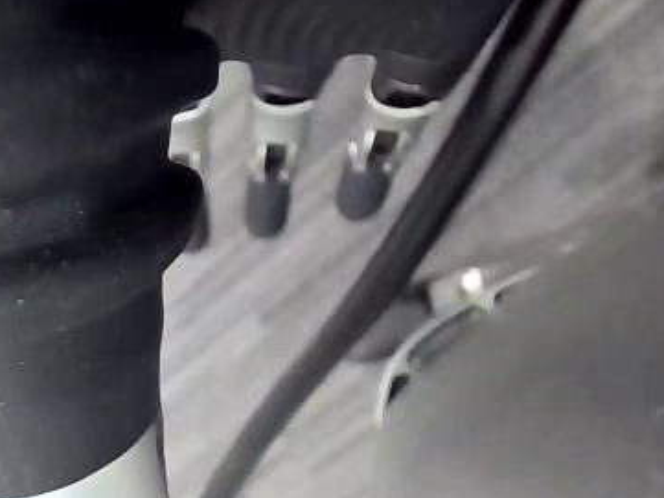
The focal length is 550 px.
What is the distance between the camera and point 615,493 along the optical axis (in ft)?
0.398

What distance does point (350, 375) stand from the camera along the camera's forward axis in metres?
0.580

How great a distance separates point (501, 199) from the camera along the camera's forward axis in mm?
579

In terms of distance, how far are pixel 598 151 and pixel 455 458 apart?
0.500 meters

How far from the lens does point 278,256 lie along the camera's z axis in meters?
0.597

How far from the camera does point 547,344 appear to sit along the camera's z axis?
15.8cm

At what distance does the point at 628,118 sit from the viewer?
0.576 meters

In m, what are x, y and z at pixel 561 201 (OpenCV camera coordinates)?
(0.209, -0.041, 0.573)

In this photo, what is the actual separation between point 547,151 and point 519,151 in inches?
0.92

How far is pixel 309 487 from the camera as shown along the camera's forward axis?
57.9 cm

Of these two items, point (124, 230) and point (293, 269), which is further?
point (293, 269)

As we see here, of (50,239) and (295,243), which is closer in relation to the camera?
(50,239)

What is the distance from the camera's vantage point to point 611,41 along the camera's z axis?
0.583 meters

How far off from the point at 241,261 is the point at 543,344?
46.9 cm

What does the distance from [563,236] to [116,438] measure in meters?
0.562

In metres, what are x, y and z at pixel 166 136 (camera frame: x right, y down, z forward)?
(-0.018, -0.012, 0.059)

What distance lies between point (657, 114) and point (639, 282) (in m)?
0.470

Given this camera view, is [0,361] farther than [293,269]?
No

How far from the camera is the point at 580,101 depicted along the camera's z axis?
0.581 m

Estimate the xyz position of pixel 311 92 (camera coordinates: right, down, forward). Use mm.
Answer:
(-6, -40, 149)
